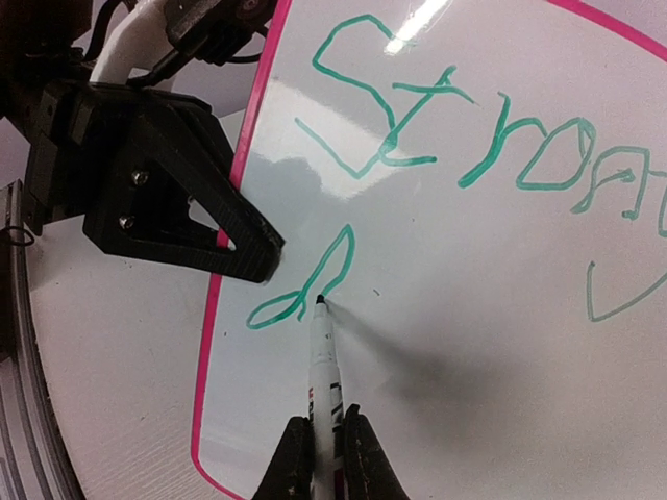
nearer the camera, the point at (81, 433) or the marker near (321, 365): the marker near (321, 365)
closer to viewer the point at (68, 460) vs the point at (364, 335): the point at (364, 335)
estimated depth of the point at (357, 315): 12.9 cm
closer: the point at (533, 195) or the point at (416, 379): the point at (533, 195)
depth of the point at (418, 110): 10.7 cm
